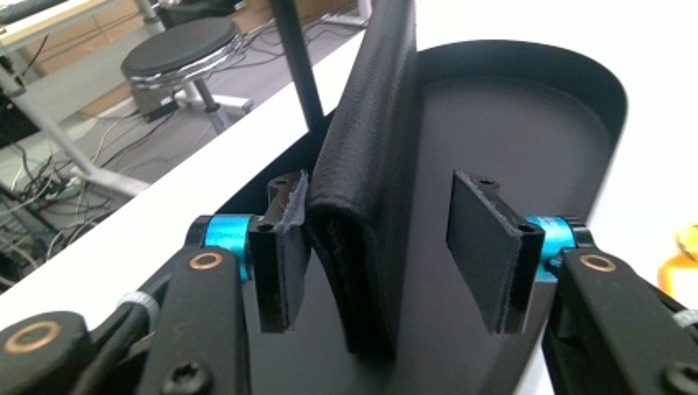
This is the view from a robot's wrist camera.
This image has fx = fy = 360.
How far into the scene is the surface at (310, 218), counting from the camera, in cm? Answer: 8.8 cm
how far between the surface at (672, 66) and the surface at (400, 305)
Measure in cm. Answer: 25.8 cm
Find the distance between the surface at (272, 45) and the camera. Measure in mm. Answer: 2160 mm
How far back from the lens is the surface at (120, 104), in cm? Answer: 199.9 cm
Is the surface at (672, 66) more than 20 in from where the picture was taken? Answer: Nope
